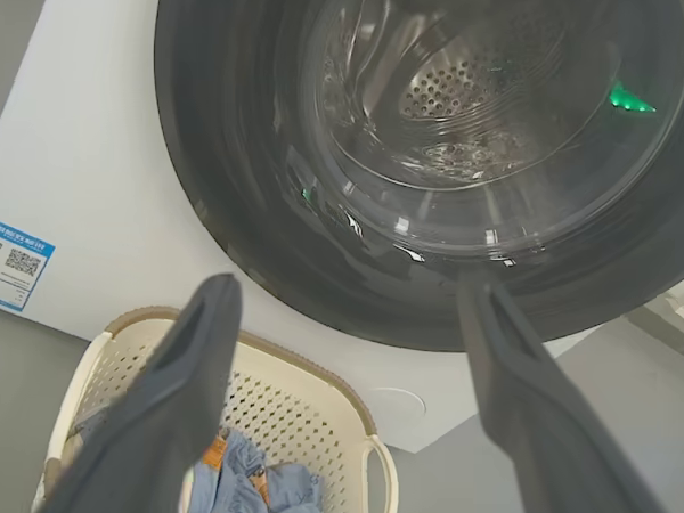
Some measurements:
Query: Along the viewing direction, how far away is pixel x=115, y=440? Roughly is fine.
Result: about 8 cm
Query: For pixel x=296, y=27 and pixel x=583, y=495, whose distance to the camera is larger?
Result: pixel x=296, y=27
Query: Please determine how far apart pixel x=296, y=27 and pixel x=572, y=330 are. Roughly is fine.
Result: about 37 cm
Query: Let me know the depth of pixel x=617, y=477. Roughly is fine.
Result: about 7 cm
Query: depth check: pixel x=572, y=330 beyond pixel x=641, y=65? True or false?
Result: true
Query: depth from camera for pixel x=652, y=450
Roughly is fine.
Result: about 127 cm
